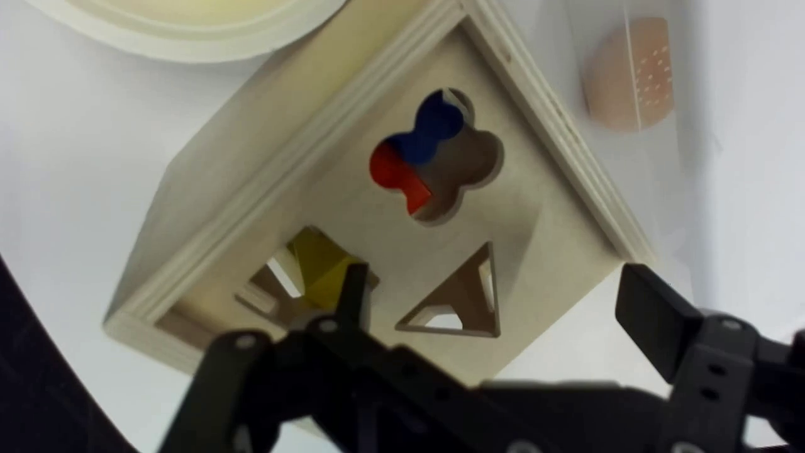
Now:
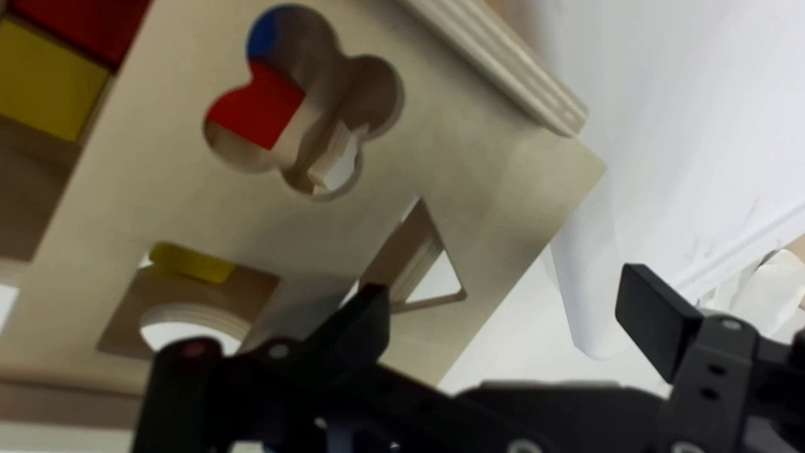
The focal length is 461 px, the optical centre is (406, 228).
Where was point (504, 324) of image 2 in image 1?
[619, 361]
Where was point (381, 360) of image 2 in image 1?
on the gripper
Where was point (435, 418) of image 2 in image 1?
on the gripper
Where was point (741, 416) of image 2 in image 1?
on the gripper
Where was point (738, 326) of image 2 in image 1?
on the gripper
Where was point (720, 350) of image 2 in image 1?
on the gripper
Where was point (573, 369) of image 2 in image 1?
hidden
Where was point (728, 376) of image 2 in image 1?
on the gripper
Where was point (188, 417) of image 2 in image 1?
on the gripper
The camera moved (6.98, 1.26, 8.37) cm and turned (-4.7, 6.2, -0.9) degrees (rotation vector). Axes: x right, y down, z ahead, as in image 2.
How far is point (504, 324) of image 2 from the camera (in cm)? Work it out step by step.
Same point in image 1: (619, 361)
Lens distortion: small
Corrected for the turn = (619, 361) rotated by (4.7, -6.2, 0.9) degrees = (556, 319)
Disparity in x = 556 − 504 = 52 px
Pixels from centre = 556 − 406 = 150 px
Depth = (focal length × move right − pixels from centre × move ahead) / disparity = (461 × 6.98 − 150 × 8.37) / 52 = (3217.78 − 1255.5) / 52 = 1962.28 / 52 = 37.7 cm
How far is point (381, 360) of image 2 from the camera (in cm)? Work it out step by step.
Same point in image 1: it moves with the camera, so can't triangulate
Depth by eye ≈ 9.4 cm
